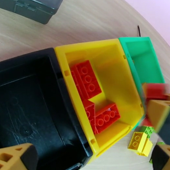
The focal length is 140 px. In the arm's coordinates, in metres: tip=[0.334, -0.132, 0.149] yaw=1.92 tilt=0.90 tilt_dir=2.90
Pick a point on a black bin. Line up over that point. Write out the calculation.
Black bin: pixel (11, 99)
Spot straight below the gripper: (44, 132)
Gap right in the picture ≈ -0.057 m
Gap up in the picture ≈ 0.047 m
Picture right, in the arm's axes = (cos(yaw), sin(yaw)) = (cos(1.92), sin(1.92)) = (-0.342, 0.940)
Picture up, in the arm's axes = (-sin(yaw), cos(yaw)) = (-0.940, -0.342)
Move = gap right * picture right + gap up * picture up = -0.057 * (-0.342, 0.940) + 0.047 * (-0.940, -0.342) = (-0.025, -0.070) m
Target = tip + move = (0.334, -0.132) + (-0.025, -0.070) = (0.309, -0.202) m
Distance to move = sqrt((-0.025)^2 + (-0.070)^2) = 0.074 m
Lined up before the move (within 0.02 m)? 0.074 >= 0.02, so no
